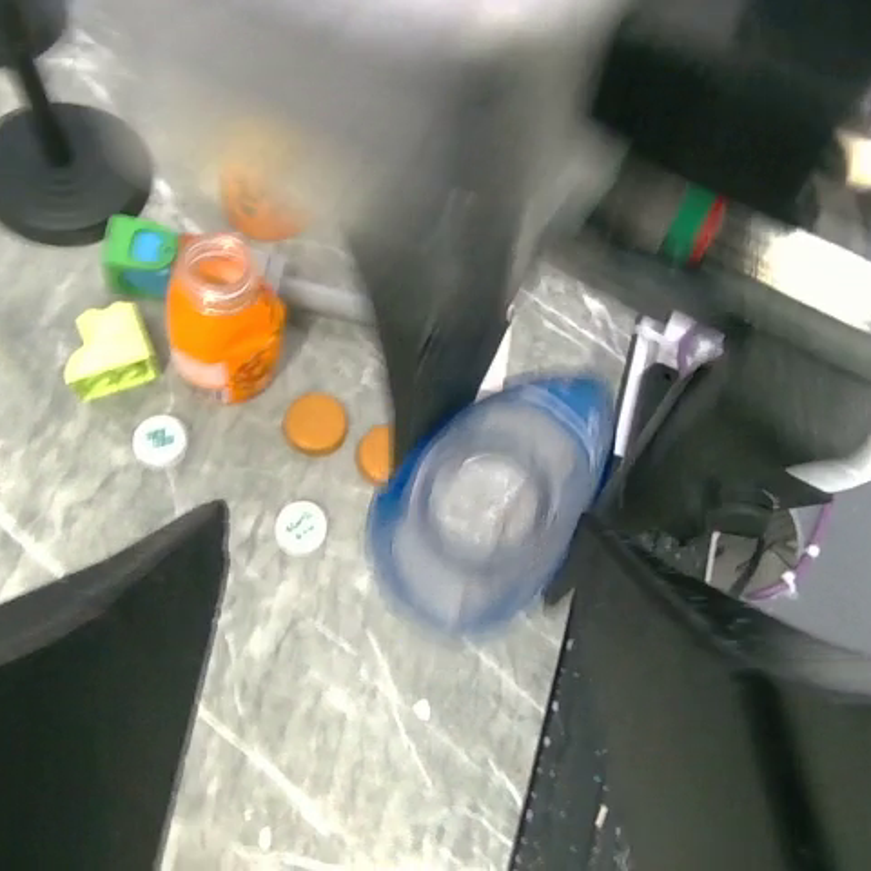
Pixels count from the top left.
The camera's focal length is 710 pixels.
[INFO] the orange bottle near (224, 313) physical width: 6 centimeters
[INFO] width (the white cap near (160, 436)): 3 centimeters
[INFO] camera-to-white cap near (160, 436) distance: 42 centimeters
